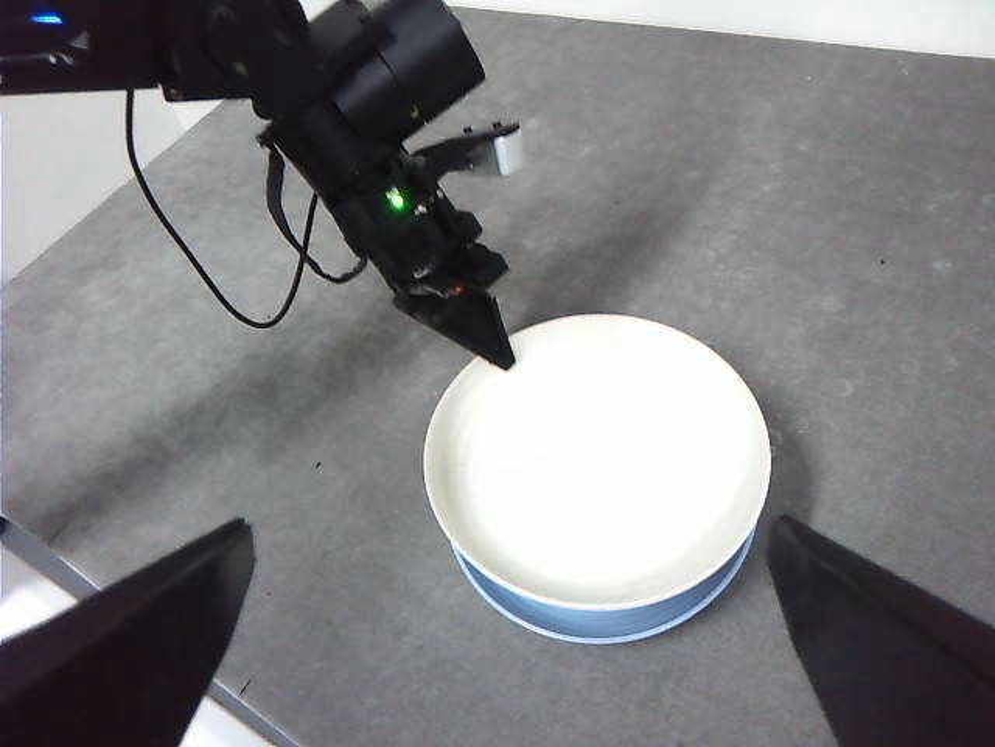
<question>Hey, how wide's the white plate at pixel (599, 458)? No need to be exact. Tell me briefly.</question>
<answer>19 cm, roughly.</answer>
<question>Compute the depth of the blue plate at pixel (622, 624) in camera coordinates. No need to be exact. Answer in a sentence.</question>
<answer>The camera is 39 cm from the blue plate at pixel (622, 624).</answer>
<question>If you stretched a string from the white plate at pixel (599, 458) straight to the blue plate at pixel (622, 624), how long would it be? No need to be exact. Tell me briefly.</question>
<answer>Roughly 10 cm.</answer>
